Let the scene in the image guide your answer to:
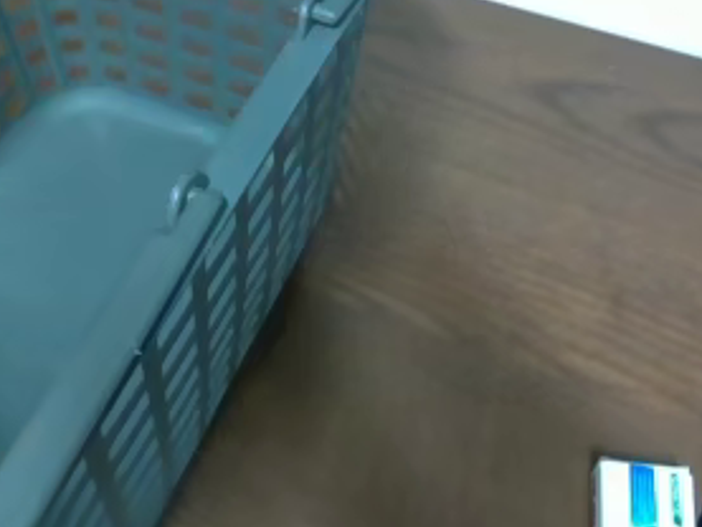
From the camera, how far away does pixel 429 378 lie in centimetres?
52.3

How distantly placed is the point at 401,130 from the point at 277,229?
0.860 ft

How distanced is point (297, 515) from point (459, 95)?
0.36 m

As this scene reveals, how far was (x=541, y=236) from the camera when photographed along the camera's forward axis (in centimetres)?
59.1

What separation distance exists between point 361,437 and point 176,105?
0.885 ft

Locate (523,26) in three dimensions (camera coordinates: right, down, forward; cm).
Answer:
(15.2, -21.0, 72.0)

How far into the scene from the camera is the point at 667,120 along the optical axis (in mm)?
663

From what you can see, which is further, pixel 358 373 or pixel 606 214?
pixel 606 214

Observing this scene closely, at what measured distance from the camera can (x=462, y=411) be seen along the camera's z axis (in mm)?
512

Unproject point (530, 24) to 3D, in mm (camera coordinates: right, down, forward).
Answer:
(159, -213, 723)

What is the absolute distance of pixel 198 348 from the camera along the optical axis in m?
0.35

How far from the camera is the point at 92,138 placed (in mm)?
582

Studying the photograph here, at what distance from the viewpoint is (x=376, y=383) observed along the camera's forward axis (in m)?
0.52

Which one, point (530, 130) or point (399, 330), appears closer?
point (399, 330)

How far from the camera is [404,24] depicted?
71.4 cm

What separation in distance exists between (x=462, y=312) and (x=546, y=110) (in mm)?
209

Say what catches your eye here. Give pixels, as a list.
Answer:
- basket (272, 64)
